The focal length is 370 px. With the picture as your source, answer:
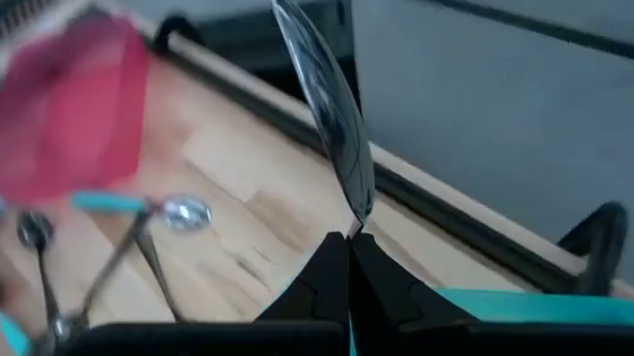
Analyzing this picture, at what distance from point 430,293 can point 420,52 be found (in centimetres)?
170.7

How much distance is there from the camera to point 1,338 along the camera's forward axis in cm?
38.1

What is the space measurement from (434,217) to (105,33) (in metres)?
0.541

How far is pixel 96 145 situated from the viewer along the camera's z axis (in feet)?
1.632

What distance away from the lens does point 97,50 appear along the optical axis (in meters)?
0.567

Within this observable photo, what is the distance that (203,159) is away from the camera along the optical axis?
1.475 feet

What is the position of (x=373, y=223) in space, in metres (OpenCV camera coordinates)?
(0.056, 0.045, 0.368)

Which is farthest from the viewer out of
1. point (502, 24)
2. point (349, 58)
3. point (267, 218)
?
point (502, 24)

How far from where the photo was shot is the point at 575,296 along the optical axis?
26.9 cm

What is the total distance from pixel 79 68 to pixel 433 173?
3.586ft

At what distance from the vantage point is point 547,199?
3.911 ft

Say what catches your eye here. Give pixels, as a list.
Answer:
- teal-handled spoon (328, 107)

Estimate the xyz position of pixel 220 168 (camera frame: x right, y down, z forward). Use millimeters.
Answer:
(-116, -11, 438)

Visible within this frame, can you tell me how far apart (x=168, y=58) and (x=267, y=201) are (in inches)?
11.73

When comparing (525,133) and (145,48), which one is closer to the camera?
(145,48)

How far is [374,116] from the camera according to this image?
1.496 m

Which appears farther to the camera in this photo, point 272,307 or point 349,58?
point 349,58

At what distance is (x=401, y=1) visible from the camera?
1.809 metres
